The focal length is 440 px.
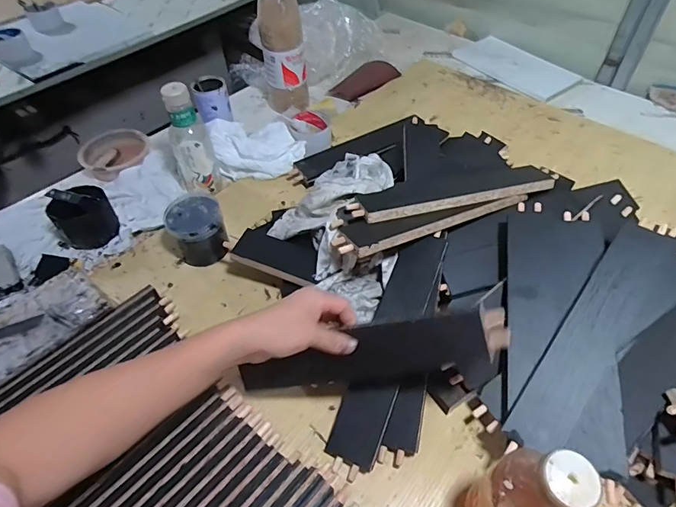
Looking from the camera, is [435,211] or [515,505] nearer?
[515,505]

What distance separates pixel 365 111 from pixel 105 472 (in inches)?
31.46

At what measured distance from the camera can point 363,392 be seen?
20.49 inches

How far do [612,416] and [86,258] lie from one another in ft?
2.399

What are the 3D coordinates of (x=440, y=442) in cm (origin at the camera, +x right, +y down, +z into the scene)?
(12.1, 22.0, 51.4)

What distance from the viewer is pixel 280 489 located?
0.437m

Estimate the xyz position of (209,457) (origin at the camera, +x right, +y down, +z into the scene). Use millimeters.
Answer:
(-131, 208, 458)

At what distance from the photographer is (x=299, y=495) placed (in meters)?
0.434

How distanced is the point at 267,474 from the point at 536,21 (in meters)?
1.183

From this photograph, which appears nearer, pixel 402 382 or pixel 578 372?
pixel 578 372

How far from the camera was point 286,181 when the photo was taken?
80.2 cm

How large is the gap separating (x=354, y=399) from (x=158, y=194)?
518mm

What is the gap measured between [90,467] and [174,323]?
0.828 feet

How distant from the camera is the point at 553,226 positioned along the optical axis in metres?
0.552

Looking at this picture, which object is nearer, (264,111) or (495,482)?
(495,482)

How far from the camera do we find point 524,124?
0.901 m

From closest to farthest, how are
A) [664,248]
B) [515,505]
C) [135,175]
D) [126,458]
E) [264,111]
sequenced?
[515,505]
[126,458]
[664,248]
[135,175]
[264,111]

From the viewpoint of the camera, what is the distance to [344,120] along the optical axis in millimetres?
952

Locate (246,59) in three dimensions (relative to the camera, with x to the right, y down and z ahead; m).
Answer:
(-0.220, -0.469, 1.050)

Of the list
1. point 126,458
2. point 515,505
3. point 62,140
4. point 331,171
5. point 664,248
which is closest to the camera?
point 515,505

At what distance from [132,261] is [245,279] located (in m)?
0.179

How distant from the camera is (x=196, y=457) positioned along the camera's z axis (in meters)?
0.456

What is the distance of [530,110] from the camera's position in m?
0.932
